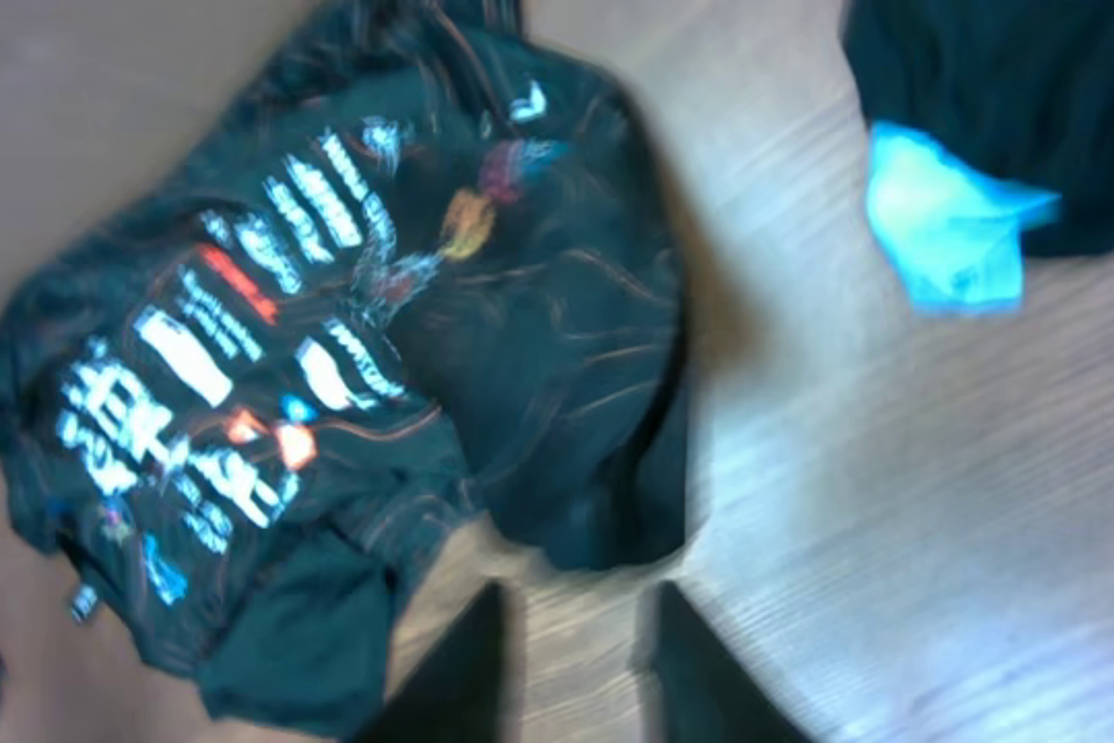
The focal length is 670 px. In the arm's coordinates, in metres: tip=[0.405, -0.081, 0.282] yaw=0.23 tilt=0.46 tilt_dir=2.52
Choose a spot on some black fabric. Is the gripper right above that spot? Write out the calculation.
Black fabric: at (1090, 112)
Spot straight below the gripper: (744, 391)
Error right in the picture ~ 0.136 m
Error up in the picture ~ 0.123 m
Picture right, in the arm's axes = (cos(yaw), sin(yaw)) = (cos(0.23), sin(0.23)) = (0.974, 0.228)
Picture up, in the arm's axes = (-sin(yaw), cos(yaw)) = (-0.228, 0.974)
Move = error right * picture right + error up * picture up = 0.136 * (0.974, 0.228) + 0.123 * (-0.228, 0.974) = (0.104, 0.151) m
Goal = tip + move = (0.405, -0.081) + (0.104, 0.151) = (0.509, 0.070) m
Length of the move = sqrt(0.104**2 + 0.151**2) = 0.183 m
Lined up (within 0.02 m)? 0.183 >= 0.02, so no
